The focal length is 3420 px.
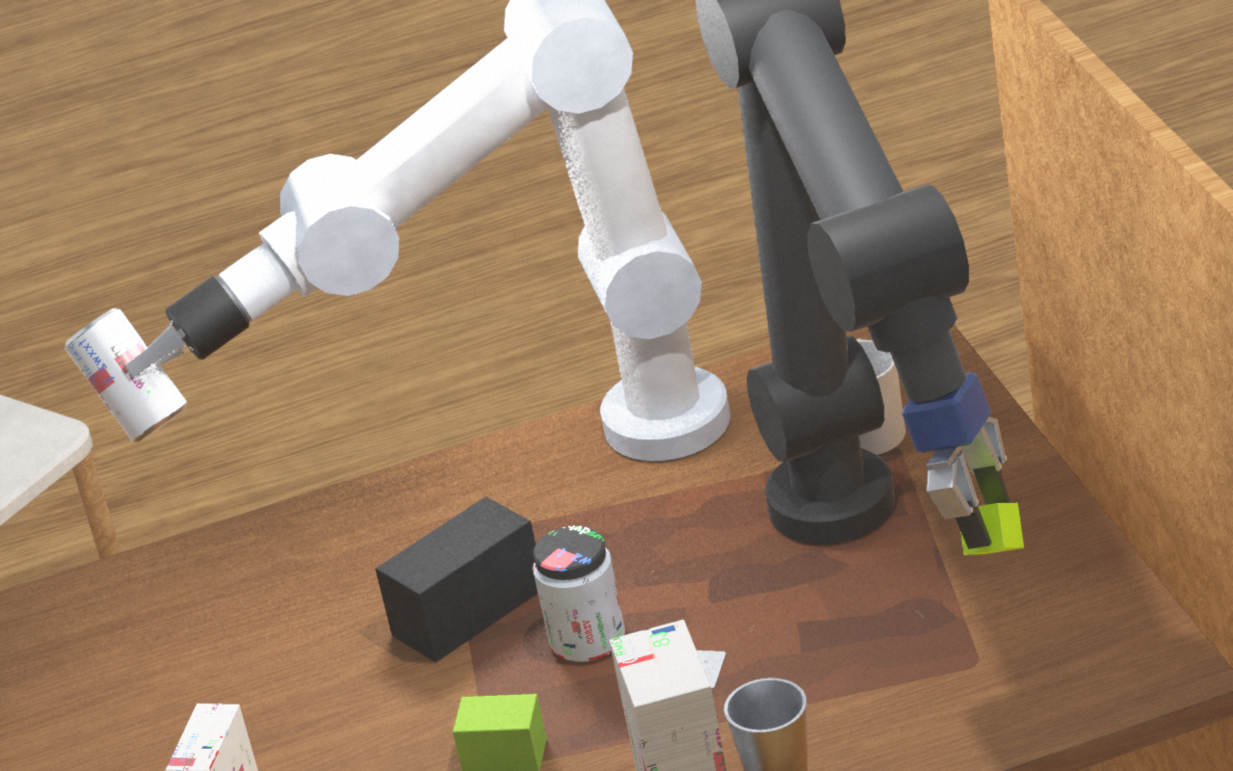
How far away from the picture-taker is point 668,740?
2.977 metres

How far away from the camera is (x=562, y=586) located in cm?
322.8

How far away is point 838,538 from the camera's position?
3367mm

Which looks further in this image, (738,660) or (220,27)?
(220,27)

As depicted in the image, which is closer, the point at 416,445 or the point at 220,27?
the point at 416,445

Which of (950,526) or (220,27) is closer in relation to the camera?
(950,526)

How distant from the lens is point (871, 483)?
3.389 meters

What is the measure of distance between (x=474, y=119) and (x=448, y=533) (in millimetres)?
405

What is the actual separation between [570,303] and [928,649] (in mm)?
1968

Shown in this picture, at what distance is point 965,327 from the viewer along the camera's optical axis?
4.899m

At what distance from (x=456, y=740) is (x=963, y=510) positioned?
0.555m

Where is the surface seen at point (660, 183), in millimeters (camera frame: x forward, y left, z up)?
(5363, -69, 316)

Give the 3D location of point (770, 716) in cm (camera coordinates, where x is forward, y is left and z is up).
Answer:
(308.0, -13.8, -29.8)

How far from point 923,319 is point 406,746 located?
70.5cm

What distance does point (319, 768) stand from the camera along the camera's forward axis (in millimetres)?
3216

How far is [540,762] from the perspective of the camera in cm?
316.8

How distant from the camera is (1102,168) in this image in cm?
338.3
